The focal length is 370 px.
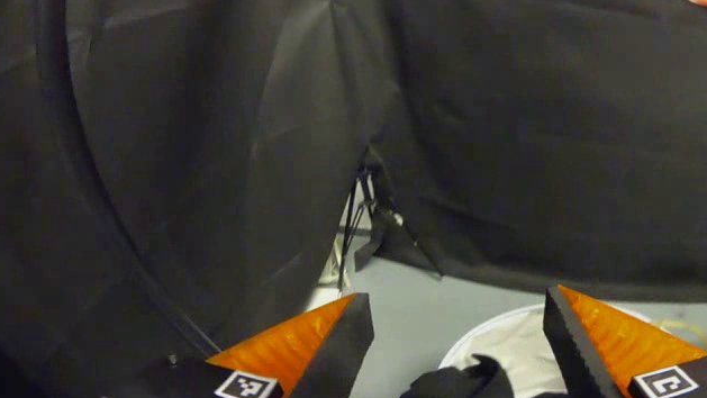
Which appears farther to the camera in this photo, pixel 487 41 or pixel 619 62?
pixel 487 41

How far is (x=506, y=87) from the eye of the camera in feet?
2.44

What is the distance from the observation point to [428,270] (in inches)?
45.40

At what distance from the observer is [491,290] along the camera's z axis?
1.06 m

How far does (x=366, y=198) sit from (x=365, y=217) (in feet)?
0.30

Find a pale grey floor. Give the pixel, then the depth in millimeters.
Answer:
(411, 302), 1081 millimeters

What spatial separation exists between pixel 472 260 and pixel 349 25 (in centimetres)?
89.0

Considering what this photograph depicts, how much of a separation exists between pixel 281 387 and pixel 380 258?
113.4cm

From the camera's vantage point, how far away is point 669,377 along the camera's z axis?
55 millimetres

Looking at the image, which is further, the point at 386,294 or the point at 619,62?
the point at 386,294

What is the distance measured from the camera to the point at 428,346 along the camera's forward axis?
965mm

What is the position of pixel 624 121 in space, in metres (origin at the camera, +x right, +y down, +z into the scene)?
(0.612, -0.183, 0.632)

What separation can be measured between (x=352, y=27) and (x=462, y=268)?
2.917ft

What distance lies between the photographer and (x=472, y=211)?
998 mm

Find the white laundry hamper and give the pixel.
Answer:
(511, 341)

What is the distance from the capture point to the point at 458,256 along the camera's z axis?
113.4cm

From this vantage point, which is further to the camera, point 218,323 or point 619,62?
point 218,323

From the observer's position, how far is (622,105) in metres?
0.61

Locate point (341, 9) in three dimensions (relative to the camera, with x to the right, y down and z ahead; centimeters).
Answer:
(-5.9, -53.5, 80.2)
